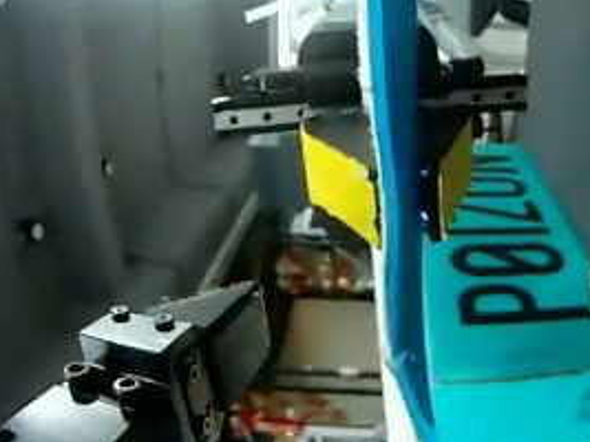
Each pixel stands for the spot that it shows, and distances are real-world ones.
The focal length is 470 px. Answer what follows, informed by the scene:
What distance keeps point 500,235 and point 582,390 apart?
0.176 m

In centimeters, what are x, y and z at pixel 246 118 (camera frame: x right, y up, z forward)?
(-2.1, 4.2, 19.5)

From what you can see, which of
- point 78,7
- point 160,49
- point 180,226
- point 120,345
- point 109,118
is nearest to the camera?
point 120,345

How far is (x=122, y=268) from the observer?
12.442ft

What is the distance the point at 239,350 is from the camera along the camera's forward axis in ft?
0.344

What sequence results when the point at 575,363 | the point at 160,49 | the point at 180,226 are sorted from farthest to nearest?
the point at 180,226, the point at 160,49, the point at 575,363

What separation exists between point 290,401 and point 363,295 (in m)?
1.745

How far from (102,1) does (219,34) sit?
225.1 centimetres

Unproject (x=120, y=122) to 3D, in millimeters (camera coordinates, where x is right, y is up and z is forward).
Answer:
(-1470, 719, 3611)

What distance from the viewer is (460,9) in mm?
1166

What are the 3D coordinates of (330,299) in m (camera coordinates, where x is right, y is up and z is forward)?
(0.308, -0.735, 4.356)

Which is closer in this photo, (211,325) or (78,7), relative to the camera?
(211,325)

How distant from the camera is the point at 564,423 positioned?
297 millimetres

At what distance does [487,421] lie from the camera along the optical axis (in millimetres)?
301

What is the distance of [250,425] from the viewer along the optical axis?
8.082ft

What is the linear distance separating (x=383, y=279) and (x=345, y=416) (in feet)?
8.907

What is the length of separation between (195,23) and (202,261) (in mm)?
2374

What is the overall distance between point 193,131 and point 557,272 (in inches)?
189.06

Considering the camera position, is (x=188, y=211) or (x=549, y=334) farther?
(x=188, y=211)

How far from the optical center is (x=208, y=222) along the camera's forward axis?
466.4 cm

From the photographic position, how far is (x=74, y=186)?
3162mm

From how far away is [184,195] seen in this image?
469.0 cm

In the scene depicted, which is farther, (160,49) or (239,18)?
(239,18)
